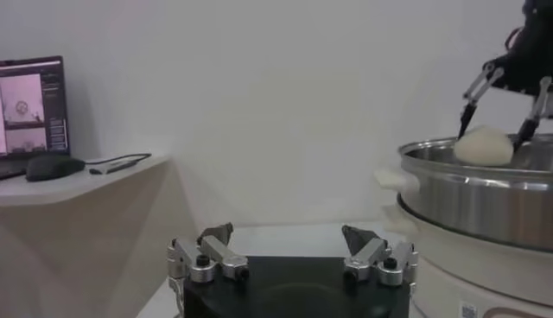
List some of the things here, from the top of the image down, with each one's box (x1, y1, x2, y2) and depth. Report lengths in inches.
1. laptop: [0, 56, 70, 180], 27.4 in
2. white electric steamer pot: [375, 135, 553, 313], 11.0 in
3. black computer mouse: [26, 155, 86, 181], 19.7 in

